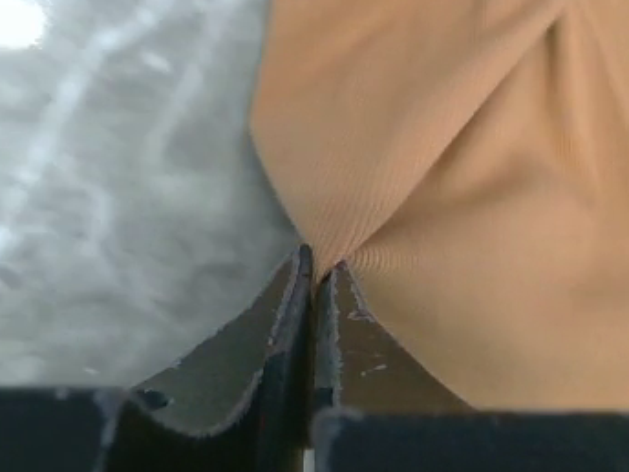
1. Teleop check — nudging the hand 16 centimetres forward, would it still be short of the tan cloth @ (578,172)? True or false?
False.
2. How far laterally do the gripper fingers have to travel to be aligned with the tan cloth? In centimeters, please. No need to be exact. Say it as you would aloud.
Nine centimetres right.
